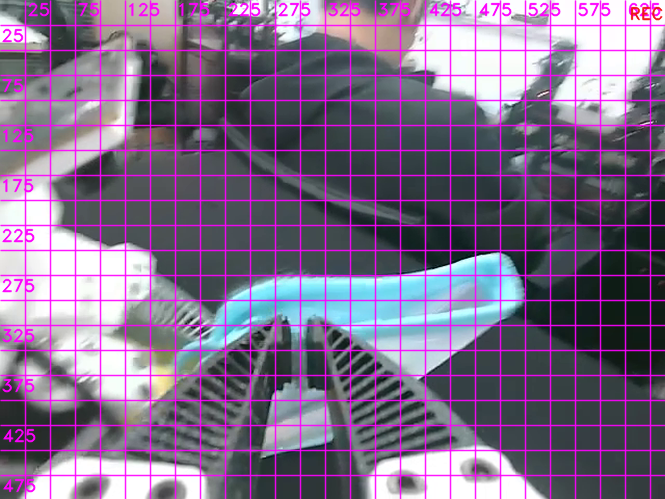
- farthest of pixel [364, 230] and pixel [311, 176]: Pixel [311, 176].
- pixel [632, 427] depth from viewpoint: 394 mm.
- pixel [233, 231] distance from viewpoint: 546 mm.
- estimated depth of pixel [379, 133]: 629 mm.
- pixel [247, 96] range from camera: 728 mm.
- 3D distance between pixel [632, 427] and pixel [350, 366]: 394 mm.
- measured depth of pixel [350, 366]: 108 mm.
